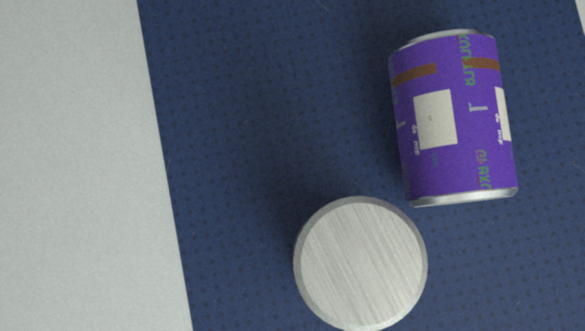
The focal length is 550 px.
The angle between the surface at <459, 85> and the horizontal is 3 deg.
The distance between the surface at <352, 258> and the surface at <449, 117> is 11.5 cm.
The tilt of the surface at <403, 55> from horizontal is 58 deg.
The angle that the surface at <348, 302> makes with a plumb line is 90 deg.
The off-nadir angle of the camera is 7 deg.
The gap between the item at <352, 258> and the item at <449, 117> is 1.9 cm.
